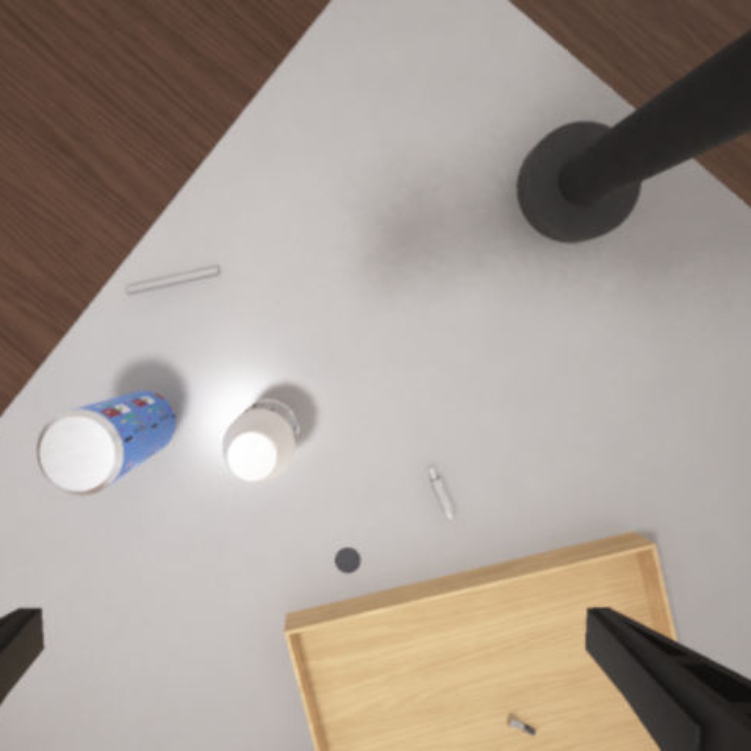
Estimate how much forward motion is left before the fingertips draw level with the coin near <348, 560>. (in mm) 350 mm
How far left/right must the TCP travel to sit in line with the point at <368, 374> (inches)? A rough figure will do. right: 2 in
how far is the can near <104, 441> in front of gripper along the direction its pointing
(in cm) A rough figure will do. 23 cm
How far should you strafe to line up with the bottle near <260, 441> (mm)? left: 32 mm
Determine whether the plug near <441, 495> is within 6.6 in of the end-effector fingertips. no
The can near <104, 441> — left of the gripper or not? yes
